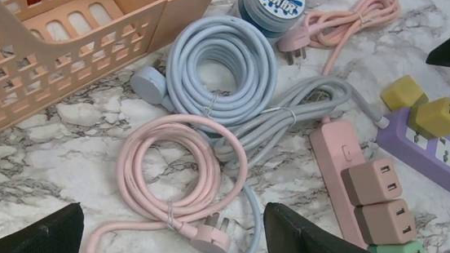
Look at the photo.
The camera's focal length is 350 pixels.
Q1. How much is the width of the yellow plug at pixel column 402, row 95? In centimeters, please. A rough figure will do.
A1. The yellow plug at pixel column 402, row 95: about 5 centimeters.

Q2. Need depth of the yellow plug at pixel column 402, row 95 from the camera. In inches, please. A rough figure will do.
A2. Looks like 17 inches.

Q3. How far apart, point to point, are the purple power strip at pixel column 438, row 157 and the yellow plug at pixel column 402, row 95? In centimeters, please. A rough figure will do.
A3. 9 centimeters

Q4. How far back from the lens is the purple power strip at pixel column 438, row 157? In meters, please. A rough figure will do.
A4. Close to 0.43 meters.

